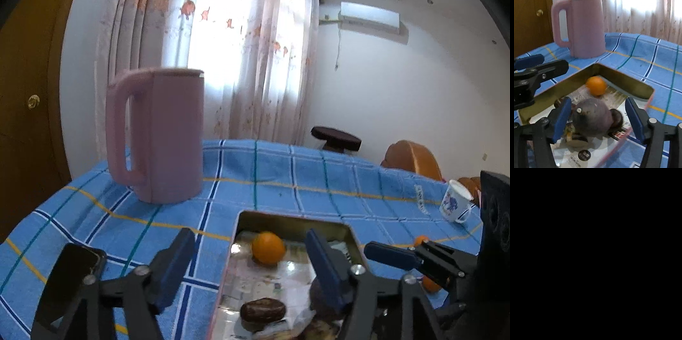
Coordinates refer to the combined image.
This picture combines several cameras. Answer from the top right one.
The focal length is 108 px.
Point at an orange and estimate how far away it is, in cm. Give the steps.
Pixel: (596, 85)
Edges: (591, 77), (602, 95)
Span in the image = √((602 - 591)² + (95 - 77)²) = 21 px
Real span ≈ 4.4 cm
Depth = focal length × real span / span in the image = 108 × 4.4 / 21 = 22.6 cm
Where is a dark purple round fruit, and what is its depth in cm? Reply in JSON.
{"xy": [592, 118], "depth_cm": 11.0}
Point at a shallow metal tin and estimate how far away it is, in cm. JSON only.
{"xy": [623, 75], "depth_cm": 20.9}
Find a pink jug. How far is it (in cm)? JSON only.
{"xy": [580, 27], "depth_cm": 32.4}
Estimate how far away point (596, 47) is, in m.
0.368
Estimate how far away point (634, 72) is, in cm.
28.5
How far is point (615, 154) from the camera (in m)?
0.120
